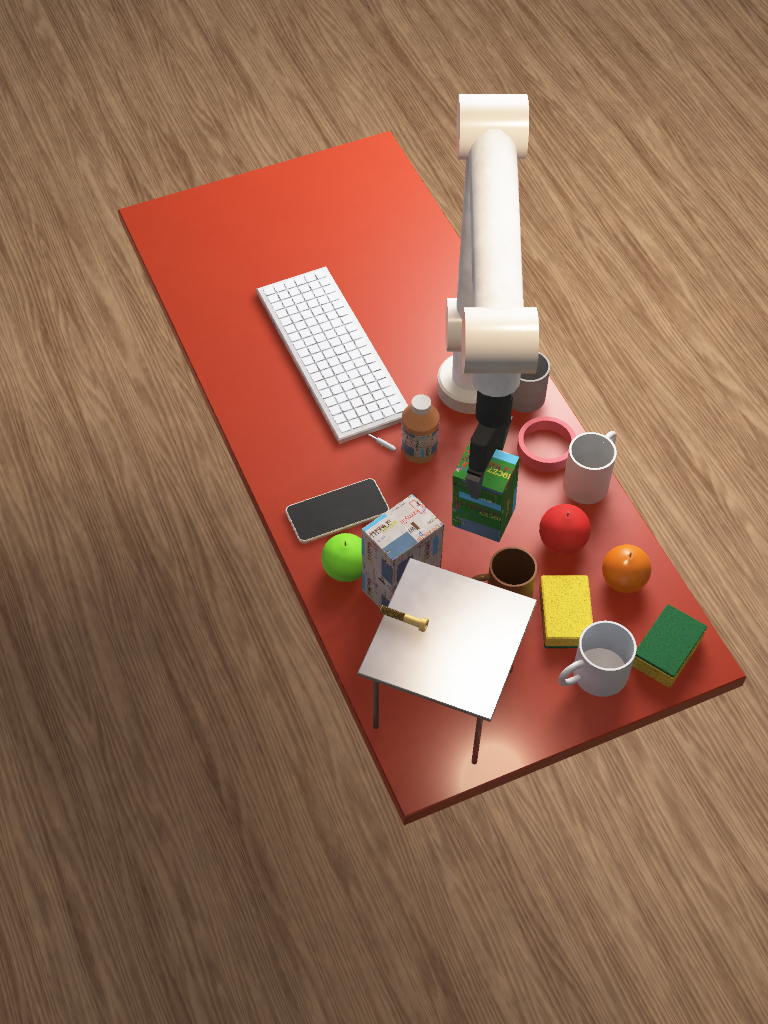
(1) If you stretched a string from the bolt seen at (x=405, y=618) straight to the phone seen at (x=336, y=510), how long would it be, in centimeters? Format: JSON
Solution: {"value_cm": 36}
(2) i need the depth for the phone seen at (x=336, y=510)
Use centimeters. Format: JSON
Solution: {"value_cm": 220}
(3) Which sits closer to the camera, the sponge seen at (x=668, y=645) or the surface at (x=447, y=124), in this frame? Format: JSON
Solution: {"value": "sponge seen at (x=668, y=645)"}
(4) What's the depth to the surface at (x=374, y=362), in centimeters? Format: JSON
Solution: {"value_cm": 236}
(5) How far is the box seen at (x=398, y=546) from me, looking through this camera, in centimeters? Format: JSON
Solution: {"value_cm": 198}
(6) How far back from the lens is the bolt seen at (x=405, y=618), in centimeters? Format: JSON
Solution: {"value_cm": 188}
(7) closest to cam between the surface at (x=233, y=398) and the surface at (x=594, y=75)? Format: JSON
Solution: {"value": "surface at (x=233, y=398)"}
